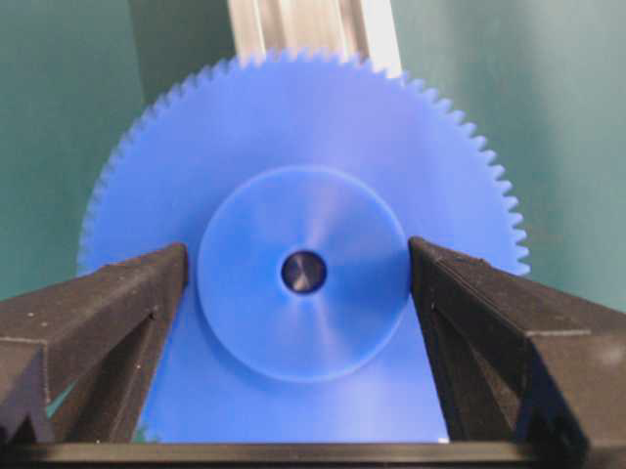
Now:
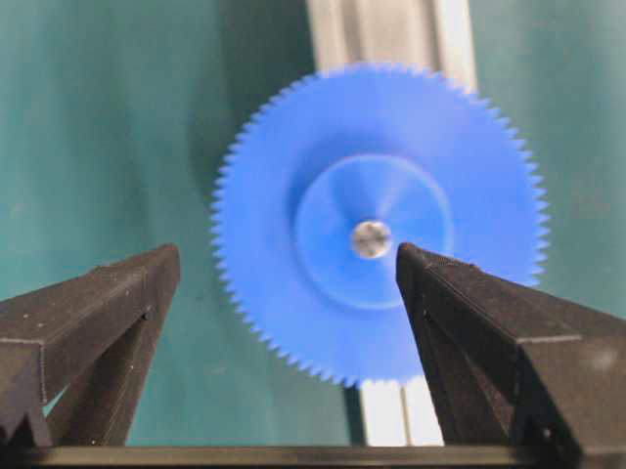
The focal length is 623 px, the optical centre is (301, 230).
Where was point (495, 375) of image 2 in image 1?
on the gripper
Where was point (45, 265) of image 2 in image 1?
out of view
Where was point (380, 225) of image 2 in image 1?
moved
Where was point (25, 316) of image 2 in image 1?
on the gripper
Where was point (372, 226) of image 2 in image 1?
moved
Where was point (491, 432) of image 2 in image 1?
on the gripper
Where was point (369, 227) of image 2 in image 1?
moved
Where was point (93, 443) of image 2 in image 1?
on the gripper
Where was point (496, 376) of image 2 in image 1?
on the gripper
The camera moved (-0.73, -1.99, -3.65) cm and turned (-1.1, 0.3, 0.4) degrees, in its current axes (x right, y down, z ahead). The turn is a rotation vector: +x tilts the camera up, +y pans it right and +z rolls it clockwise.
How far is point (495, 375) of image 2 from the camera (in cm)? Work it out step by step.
In image 1: it moves with the camera, so can't triangulate
Depth ≈ 10.4 cm
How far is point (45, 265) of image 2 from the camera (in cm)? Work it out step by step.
In image 1: out of view, so can't triangulate
Depth ≈ 26.3 cm
